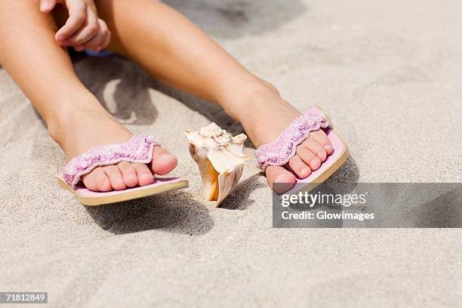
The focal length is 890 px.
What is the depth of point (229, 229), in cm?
66.5
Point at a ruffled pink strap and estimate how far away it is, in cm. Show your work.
Position in the image: (109, 157)
Edge pixels: (60, 173), (155, 142)
Span in pixels = √((155 - 60)² + (173 - 142)²) = 100 px
Actual span ≈ 7.6 cm
Depth = focal length · actual span / span in pixels = 890 · 7.6 / 100 = 67.6 cm
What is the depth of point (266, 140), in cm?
73.1
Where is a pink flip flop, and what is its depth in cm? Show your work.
Position in the image: (109, 158)
Edge pixels: (59, 176), (186, 180)
Span in pixels = √((186 - 59)² + (180 - 176)²) = 127 px
Actual span ≈ 9.6 cm
Depth = focal length · actual span / span in pixels = 890 · 9.6 / 127 = 67.3 cm
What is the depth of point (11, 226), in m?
0.682
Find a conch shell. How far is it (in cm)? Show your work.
Position in the image: (217, 159)
Edge pixels: (210, 124), (226, 196)
Span in pixels = √((226 - 210)² + (196 - 124)²) = 74 px
Actual span ≈ 5.7 cm
Depth = focal length · actual span / span in pixels = 890 · 5.7 / 74 = 68.6 cm
